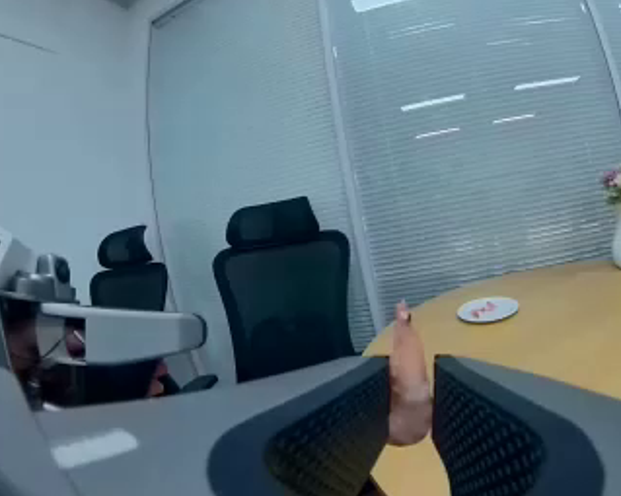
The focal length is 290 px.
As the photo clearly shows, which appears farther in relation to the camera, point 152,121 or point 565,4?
point 152,121

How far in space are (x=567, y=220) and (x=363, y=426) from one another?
43.82 inches

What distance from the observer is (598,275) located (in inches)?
22.52

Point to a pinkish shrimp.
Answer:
(405, 378)

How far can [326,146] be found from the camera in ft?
3.663

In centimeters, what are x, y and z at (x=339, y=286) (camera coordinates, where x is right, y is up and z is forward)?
(10.0, -13.9, 105.5)

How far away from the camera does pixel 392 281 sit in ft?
3.613

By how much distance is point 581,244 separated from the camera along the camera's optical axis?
75.3cm

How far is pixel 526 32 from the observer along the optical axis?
0.699 meters

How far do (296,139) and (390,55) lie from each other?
49.7cm

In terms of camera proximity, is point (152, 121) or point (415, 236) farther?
point (152, 121)

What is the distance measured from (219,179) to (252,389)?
1381mm

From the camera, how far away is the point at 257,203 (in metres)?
1.281

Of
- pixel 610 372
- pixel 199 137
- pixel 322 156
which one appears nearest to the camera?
pixel 610 372

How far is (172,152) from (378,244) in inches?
44.42

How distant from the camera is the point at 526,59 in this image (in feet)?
2.376

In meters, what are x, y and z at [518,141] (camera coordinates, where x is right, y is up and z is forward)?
(0.707, 0.374, 0.800)

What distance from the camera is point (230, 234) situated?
3.776 ft
